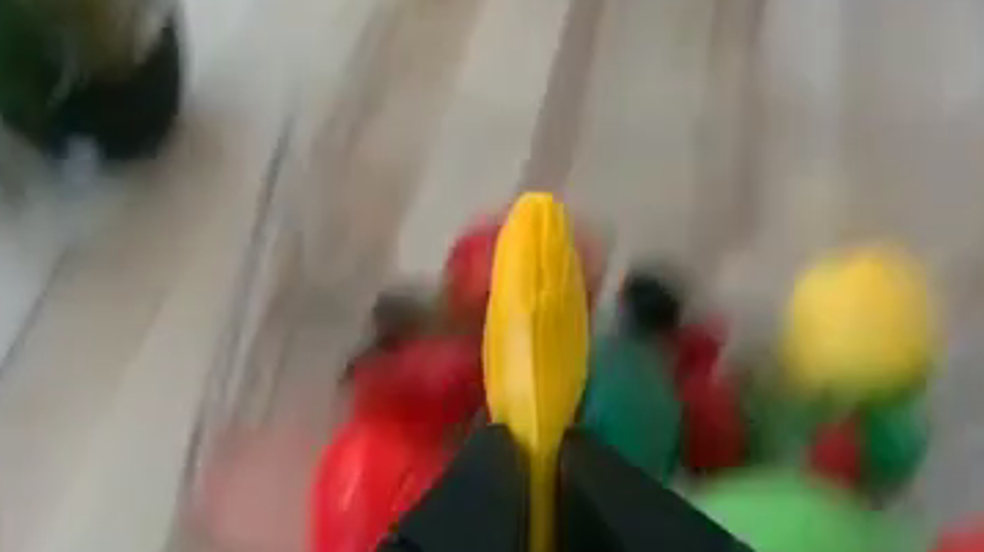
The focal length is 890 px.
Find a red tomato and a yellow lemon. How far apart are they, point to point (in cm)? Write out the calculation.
Red tomato: at (383, 465), depth ≈ 26.1 cm
Yellow lemon: at (861, 314), depth ≈ 28.5 cm
Gap across the image ≈ 15.8 cm
Depth gap = 28.5 - 26.1 = 2.4 cm
Straight-line distance = sqrt(gap across the image^2 + depth gap^2) = sqrt(15.8^2 + 2.4^2) = 16.0 cm
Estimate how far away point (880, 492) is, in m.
0.285
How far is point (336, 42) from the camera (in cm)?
45.0
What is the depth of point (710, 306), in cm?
34.6
